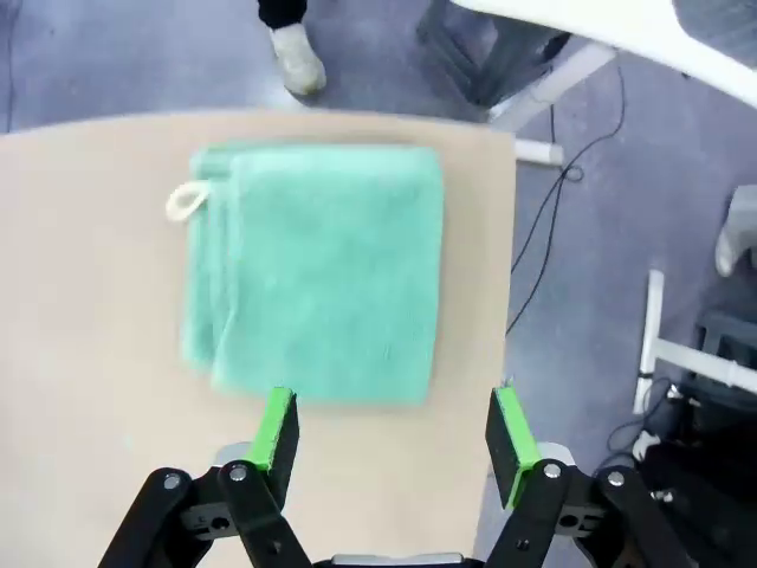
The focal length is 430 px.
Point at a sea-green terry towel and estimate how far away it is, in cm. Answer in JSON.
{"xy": [316, 239], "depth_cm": 28.2}
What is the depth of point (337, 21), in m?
1.133
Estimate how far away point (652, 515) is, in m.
0.076
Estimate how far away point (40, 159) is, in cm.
28.5
